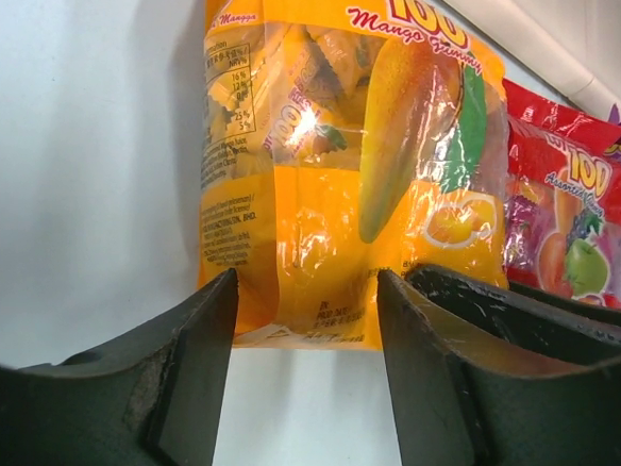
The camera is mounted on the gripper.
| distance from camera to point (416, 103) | 148 mm |
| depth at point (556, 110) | 285 mm |
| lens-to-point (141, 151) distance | 160 mm |
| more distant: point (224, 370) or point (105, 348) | point (224, 370) |
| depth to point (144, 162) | 160 mm |
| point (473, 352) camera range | 77 mm |
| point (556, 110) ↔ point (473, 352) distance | 273 mm |
